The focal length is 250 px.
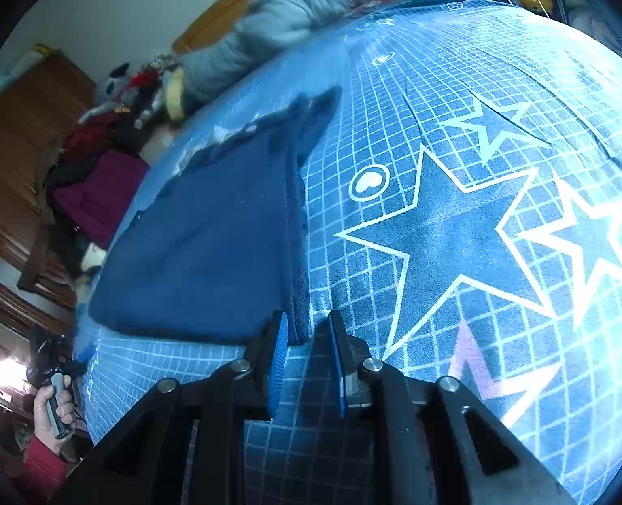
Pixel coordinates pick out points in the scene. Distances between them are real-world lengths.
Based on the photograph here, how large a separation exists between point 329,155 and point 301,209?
0.05 m

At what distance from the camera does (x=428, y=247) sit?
104mm

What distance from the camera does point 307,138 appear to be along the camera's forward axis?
213 mm

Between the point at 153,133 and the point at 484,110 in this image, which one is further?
the point at 153,133

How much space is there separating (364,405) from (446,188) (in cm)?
10.9

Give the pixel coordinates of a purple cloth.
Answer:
(97, 196)

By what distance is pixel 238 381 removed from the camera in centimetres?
6.9

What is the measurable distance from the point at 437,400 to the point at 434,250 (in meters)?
0.07

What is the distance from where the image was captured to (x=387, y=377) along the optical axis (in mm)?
69

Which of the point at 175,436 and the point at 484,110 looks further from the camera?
the point at 484,110

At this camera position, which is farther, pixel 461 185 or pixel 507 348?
pixel 461 185

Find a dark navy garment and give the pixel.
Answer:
(198,245)

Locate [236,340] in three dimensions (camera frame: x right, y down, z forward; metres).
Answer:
(-0.045, 0.053, 0.139)

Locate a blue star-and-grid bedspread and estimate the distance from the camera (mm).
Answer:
(453, 236), 99 mm

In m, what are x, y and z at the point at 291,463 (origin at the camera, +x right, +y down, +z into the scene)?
(-0.009, 0.099, 0.084)

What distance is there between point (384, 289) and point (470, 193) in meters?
0.07

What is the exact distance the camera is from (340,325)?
103 mm

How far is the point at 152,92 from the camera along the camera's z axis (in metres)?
1.10

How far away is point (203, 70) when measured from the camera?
2.996 ft

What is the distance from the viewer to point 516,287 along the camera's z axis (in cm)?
7.2
